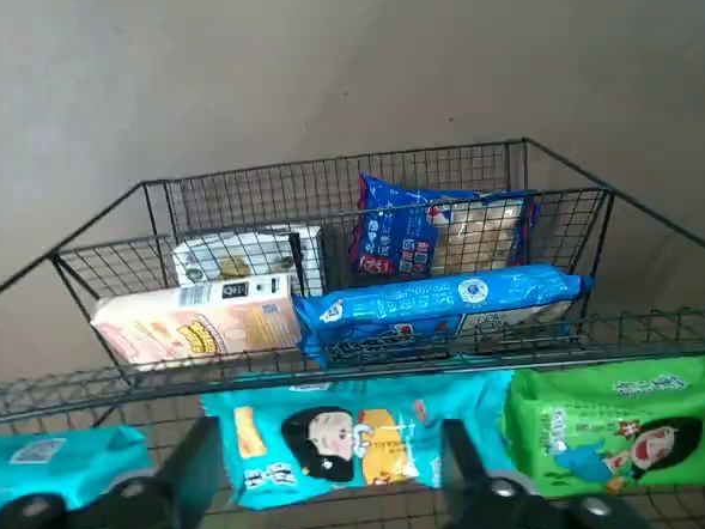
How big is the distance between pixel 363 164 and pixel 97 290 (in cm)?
35.4

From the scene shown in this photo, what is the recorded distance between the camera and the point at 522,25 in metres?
0.49

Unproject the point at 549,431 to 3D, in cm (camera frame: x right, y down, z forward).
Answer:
(7.4, 6.2, 17.0)

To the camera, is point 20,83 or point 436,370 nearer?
point 436,370

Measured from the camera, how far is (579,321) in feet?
1.18

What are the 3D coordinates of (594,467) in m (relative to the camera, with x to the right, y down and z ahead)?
(0.091, 0.077, 0.172)

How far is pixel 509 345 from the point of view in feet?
1.20

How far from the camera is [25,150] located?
21.02 inches

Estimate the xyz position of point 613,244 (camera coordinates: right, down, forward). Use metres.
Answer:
(0.310, -0.023, 0.543)

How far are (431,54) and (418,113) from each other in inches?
2.46

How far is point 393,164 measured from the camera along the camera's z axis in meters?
0.53

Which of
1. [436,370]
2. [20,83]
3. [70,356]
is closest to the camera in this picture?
[436,370]

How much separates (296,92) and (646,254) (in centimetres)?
45.2

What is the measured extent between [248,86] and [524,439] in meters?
0.47

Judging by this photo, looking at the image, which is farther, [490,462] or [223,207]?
[223,207]

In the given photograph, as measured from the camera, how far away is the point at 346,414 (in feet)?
0.55

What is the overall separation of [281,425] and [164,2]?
50.5 centimetres

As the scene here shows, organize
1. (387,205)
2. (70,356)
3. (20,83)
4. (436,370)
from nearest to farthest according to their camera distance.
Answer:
(436,370) < (387,205) < (20,83) < (70,356)

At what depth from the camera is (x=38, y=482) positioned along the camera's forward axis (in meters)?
0.18

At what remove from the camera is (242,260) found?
0.50 metres

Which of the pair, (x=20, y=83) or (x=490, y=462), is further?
(x=20, y=83)

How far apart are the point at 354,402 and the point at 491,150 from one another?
0.43 metres

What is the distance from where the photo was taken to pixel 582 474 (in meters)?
0.17
